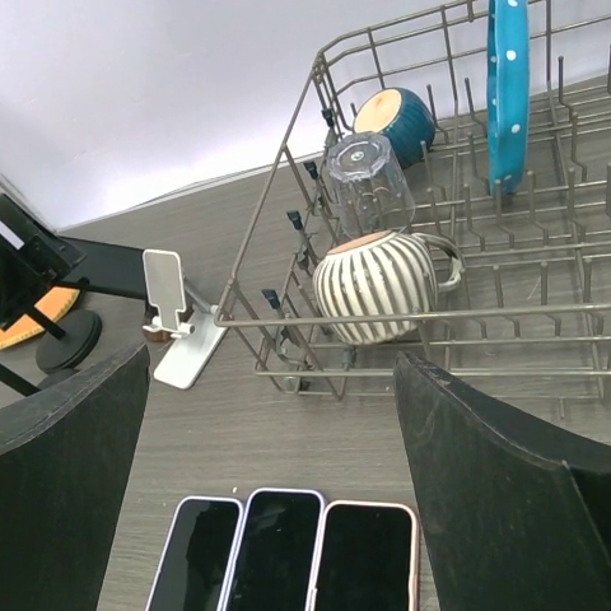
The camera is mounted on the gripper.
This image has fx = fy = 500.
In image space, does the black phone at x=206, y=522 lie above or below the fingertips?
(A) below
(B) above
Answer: (A) below
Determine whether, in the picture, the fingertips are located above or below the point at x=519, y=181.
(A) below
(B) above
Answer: (A) below
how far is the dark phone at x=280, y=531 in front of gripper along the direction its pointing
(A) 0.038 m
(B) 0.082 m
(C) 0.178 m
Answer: (A) 0.038 m
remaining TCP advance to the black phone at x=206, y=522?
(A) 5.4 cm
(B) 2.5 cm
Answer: (A) 5.4 cm
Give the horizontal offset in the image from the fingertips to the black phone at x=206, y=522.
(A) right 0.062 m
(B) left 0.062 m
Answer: (B) left 0.062 m
